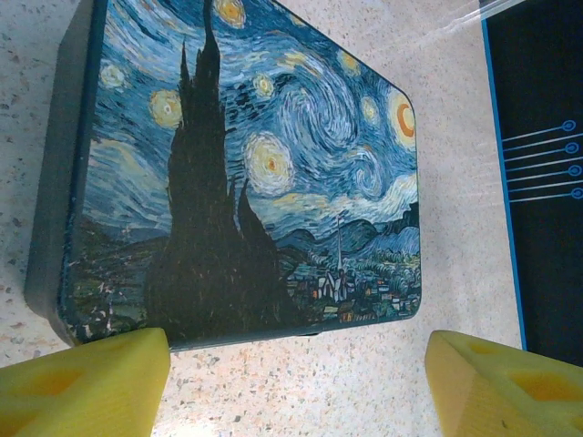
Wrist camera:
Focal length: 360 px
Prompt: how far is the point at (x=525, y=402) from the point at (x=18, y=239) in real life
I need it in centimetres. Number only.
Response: 16.4

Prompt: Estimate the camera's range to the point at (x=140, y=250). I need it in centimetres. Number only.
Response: 9.3

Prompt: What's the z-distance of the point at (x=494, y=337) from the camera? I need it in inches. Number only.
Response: 18.8

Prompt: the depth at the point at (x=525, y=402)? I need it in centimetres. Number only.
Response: 5.9

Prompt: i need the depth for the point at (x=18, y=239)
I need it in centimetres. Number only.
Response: 13.4

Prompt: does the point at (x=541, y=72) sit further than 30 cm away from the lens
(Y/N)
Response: Y.

